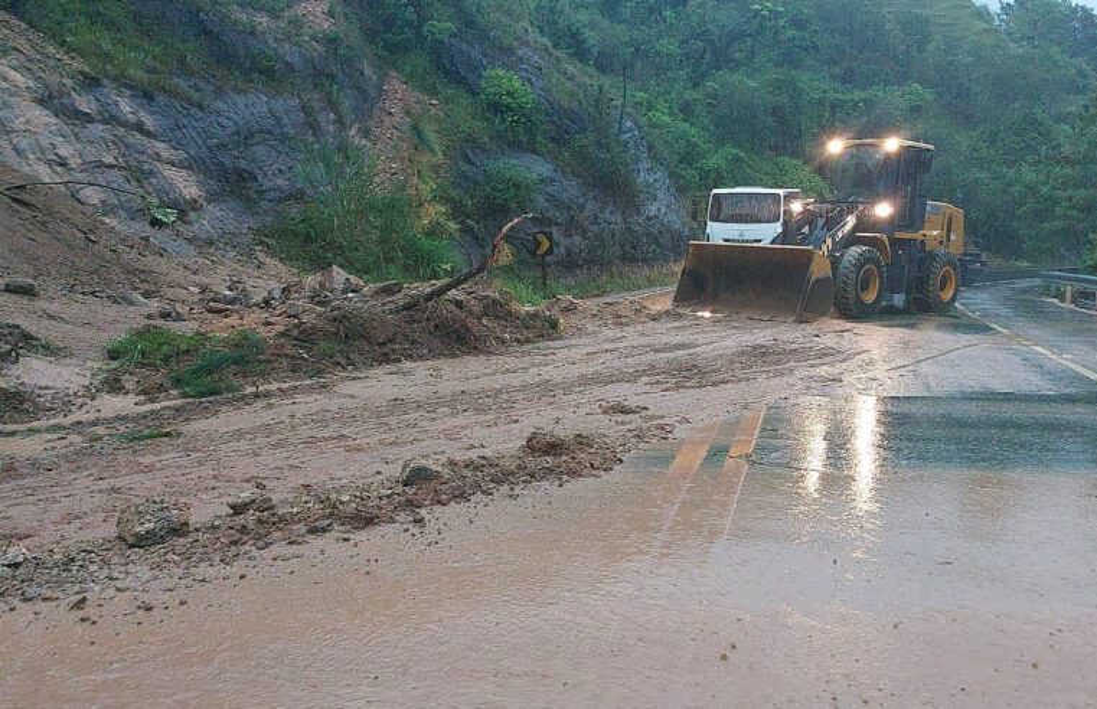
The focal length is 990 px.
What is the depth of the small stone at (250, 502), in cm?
598.0
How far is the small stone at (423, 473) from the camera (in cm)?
663.7
